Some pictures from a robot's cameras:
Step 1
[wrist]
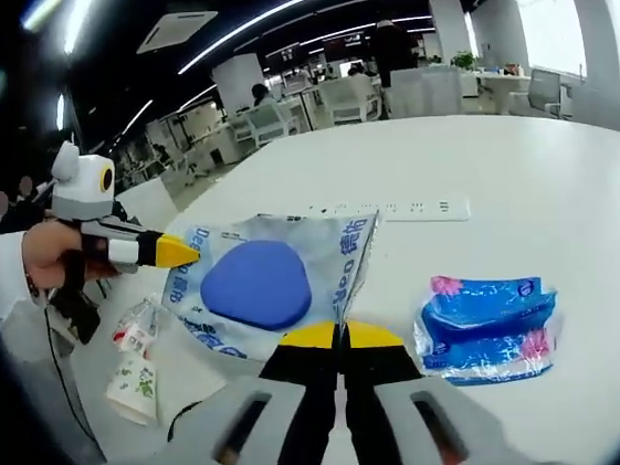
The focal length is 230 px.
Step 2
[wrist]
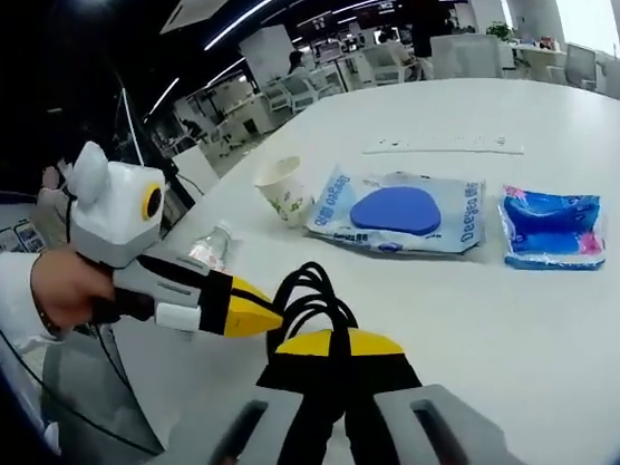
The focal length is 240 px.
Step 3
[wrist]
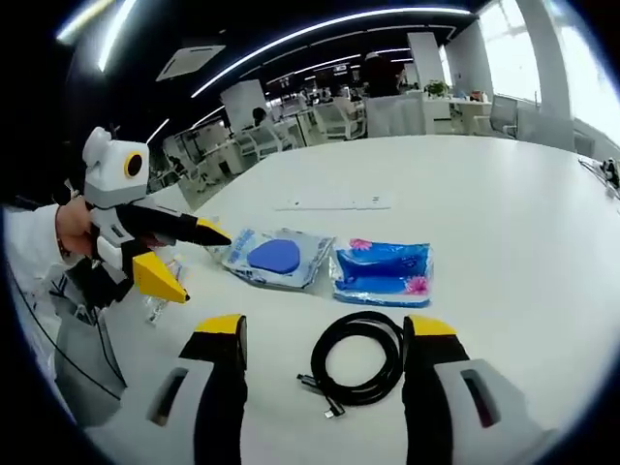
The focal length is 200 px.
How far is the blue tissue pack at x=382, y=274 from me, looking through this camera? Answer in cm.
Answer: The camera is 26.0 centimeters from the blue tissue pack at x=382, y=274.
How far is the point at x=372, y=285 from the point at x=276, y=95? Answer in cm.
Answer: Somewhere around 374.2 centimeters.
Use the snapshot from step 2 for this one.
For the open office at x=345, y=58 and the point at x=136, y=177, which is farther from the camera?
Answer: The open office at x=345, y=58 is more distant.
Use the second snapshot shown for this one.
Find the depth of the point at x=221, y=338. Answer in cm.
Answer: Approximately 24.4 centimeters.
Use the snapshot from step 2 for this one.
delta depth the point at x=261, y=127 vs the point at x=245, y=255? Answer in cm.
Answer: By about 367.3 centimeters.
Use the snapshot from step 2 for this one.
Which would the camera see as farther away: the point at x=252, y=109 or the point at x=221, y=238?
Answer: My answer is the point at x=252, y=109.
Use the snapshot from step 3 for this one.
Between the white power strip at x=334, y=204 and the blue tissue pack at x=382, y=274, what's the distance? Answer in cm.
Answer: Around 23.6 centimeters, point to point.
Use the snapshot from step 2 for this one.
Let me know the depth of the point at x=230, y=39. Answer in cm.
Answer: Roughly 392.4 centimeters from the viewpoint.
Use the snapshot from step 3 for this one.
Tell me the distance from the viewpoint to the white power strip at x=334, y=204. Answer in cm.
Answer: About 46.1 centimeters from the camera.
